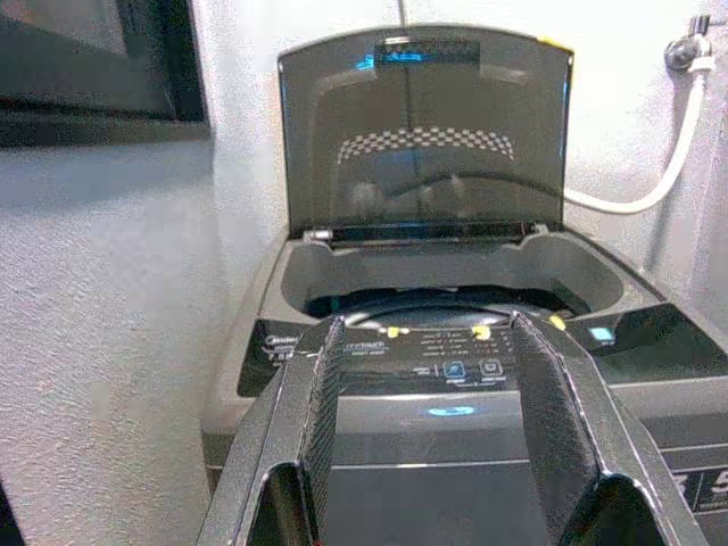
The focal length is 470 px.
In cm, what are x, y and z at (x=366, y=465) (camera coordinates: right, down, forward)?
(0.0, 16.6, 39.7)

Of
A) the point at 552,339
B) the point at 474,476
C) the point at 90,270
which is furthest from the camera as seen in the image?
the point at 90,270

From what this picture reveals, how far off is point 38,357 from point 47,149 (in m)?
0.176

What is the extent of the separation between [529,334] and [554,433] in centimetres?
2.3

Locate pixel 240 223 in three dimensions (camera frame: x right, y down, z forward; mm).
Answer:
(-247, -94, 904)

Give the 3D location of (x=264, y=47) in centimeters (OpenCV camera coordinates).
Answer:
(-17.9, -39.0, 80.3)

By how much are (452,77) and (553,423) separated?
0.687 m

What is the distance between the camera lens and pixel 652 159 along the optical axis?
87.2 cm

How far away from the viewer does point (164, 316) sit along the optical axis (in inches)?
23.99

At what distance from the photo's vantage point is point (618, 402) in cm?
7.4

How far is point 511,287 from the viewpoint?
0.743 meters

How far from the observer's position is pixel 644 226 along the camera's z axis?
920mm

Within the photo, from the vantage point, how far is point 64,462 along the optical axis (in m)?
0.399

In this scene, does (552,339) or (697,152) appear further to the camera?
(697,152)

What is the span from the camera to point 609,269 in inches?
23.33

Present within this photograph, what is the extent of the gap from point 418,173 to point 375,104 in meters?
0.123

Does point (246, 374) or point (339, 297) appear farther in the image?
point (339, 297)

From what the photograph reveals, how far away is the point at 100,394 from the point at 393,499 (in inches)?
11.84

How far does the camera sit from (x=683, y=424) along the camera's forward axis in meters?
0.375

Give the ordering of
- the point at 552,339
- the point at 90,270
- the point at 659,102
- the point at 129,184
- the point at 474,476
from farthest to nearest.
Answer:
the point at 659,102
the point at 129,184
the point at 90,270
the point at 474,476
the point at 552,339

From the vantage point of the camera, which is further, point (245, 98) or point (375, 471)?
point (245, 98)

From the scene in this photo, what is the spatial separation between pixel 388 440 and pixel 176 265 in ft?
1.403

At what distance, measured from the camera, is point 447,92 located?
69.2 centimetres
